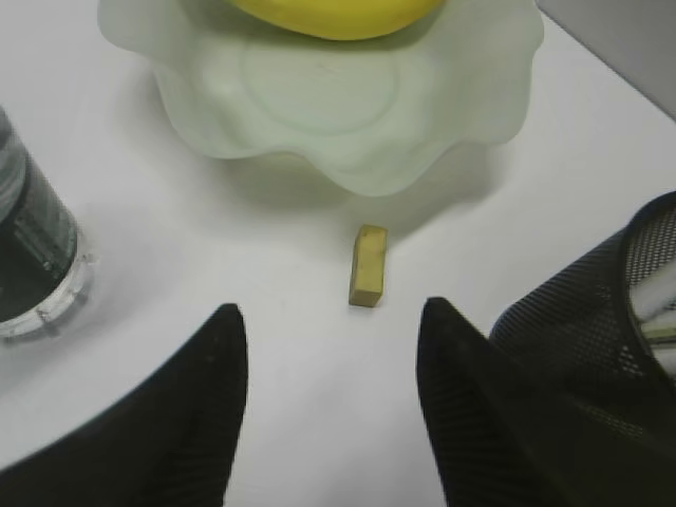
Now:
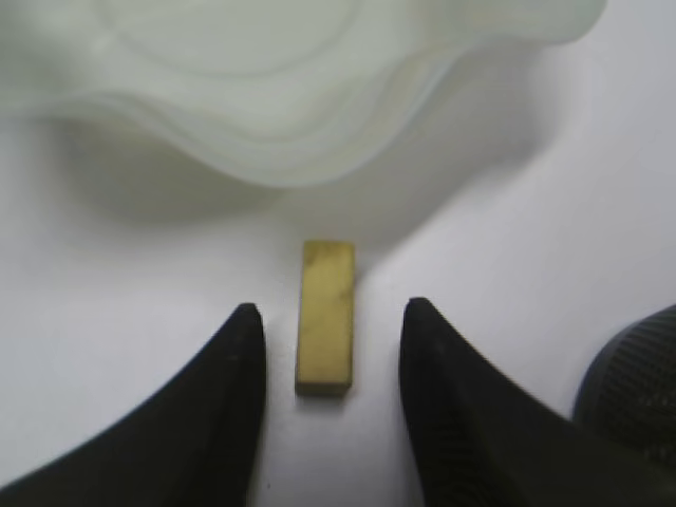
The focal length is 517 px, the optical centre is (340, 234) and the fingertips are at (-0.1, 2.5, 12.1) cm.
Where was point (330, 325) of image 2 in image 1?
[374, 265]
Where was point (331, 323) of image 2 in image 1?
[374, 264]
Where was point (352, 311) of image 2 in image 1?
[383, 262]
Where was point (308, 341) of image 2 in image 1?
[361, 271]
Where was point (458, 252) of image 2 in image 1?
[441, 243]
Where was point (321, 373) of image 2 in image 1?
[368, 286]
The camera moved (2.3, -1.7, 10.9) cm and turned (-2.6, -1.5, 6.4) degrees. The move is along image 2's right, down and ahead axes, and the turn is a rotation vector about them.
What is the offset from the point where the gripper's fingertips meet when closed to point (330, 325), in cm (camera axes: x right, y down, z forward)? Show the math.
Match in image 1: (374, 265)
Lens distortion: small
Corrected for the turn = (374, 265) rotated by (2.6, 1.5, -6.4) degrees = (389, 237)
Parallax in y = 237 − 325 = -88 px
Pixels from centre = 237 − 234 = 3 px
Depth = (focal length × move down − pixels from centre × move ahead) ÷ parallax = (517 × (-1.7) − 3 × 10.9) ÷ (-88) = (-878.9 − 32.7) ÷ (-88) = -911.6 ÷ (-88) = 10.4 cm
Right of the camera = (x − centre x) × depth ÷ focal length = (330 − 340) × 10.4 ÷ 517 = -0.2 cm
Down from the camera = (y − centre y) × depth ÷ focal length = (325 − 234) × 10.4 ÷ 517 = 1.8 cm
Offset = (right, down, depth) − fingertips = (-0.2, 1.8, 10.4) − (-0.1, 2.5, 12.1) = (-0.1, -0.7, -1.7) cm
Is that point where the fingertips would close? maybe
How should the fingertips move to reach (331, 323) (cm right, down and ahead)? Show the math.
Match in image 1: (374, 264)
Lens distortion: small
Corrected for the turn = (374, 264) rotated by (2.6, 1.5, -6.4) degrees = (389, 236)
Parallax in y = 236 − 323 = -87 px
Pixels from centre = 236 − 234 = 2 px
Depth = (focal length × move down − pixels from centre × move ahead) ÷ parallax = (517 × (-1.7) − 2 × 10.9) ÷ (-87) = (-878.9 − 21.8) ÷ (-87) = -900.7 ÷ (-87) = 10.4 cm
Right of the camera = (x − centre x) × depth ÷ focal length = (331 − 340) × 10.4 ÷ 517 = -0.2 cm
Down from the camera = (y − centre y) × depth ÷ focal length = (323 − 234) × 10.4 ÷ 517 = 1.8 cm
Offset = (right, down, depth) − fingertips = (-0.2, 1.8, 10.4) − (-0.1, 2.5, 12.1) = (-0.1, -0.7, -1.7) cm
Is that point where the fingertips would close? maybe
